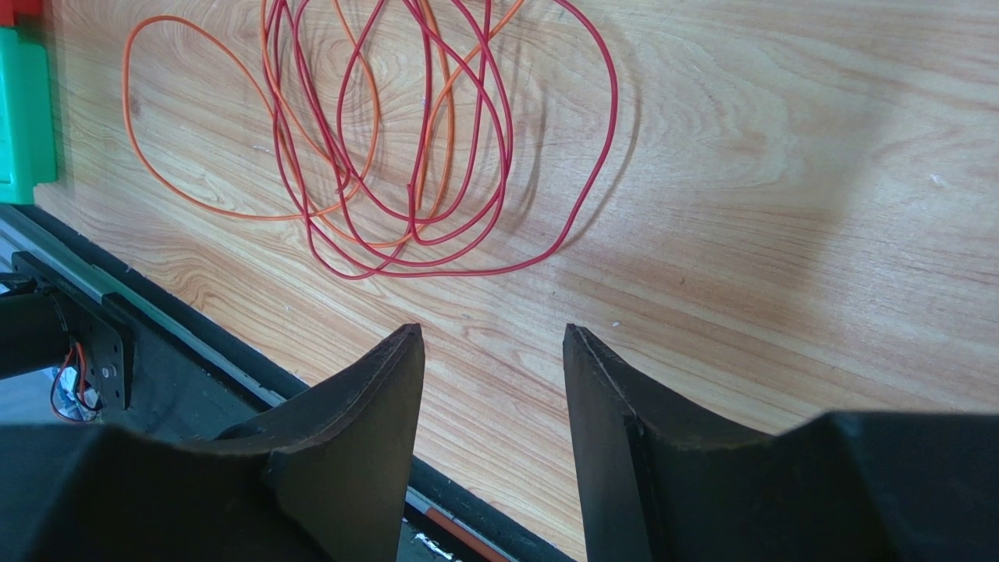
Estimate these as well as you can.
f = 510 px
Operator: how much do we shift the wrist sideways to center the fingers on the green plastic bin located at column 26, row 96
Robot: left 13 inches
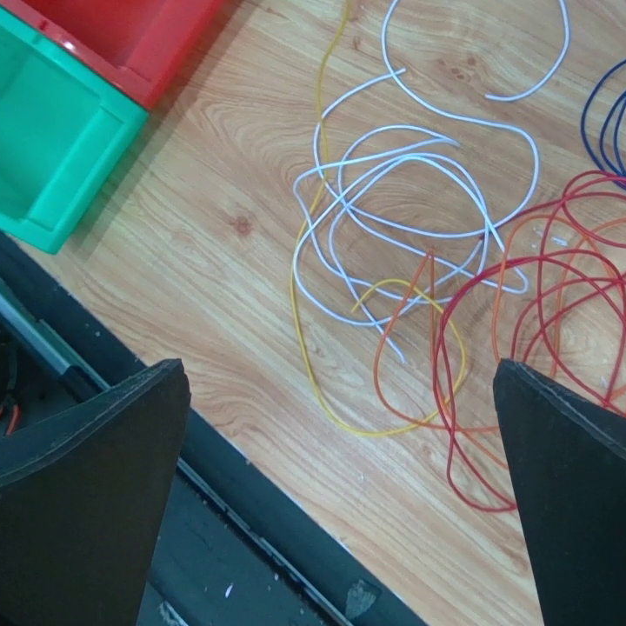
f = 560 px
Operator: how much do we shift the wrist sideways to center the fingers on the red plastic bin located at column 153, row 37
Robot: left 5 inches
